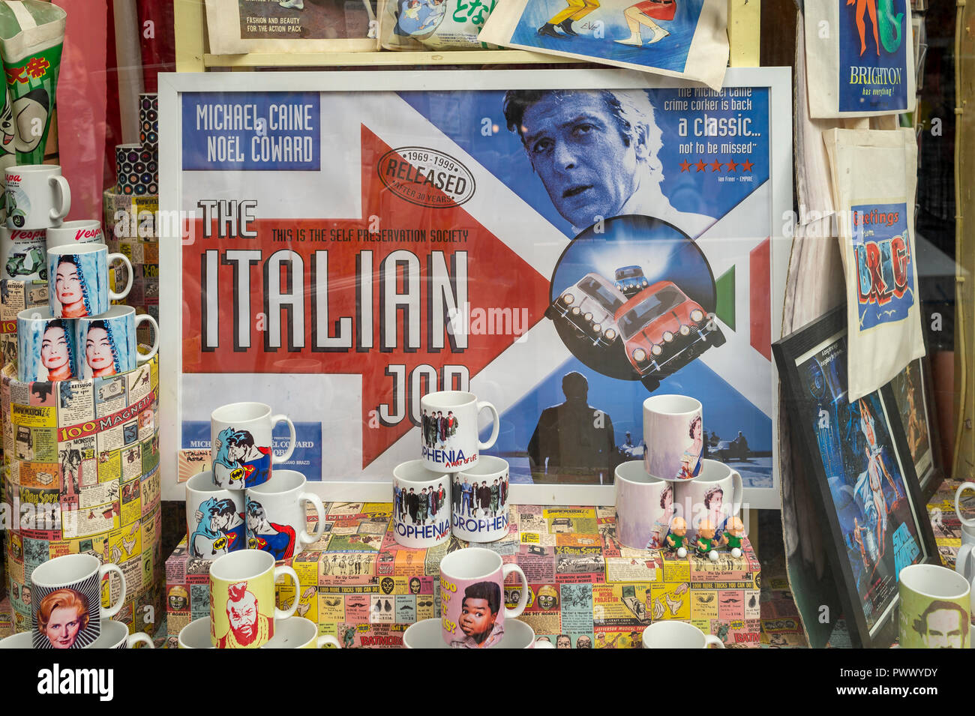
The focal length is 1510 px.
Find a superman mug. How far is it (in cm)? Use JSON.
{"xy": [246, 444], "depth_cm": 179.7}
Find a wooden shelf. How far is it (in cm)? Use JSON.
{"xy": [384, 58], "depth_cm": 186.9}
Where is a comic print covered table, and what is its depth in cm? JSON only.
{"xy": [536, 542], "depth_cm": 180.6}
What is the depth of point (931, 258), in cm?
177.1
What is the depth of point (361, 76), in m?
1.87
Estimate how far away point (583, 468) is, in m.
1.93
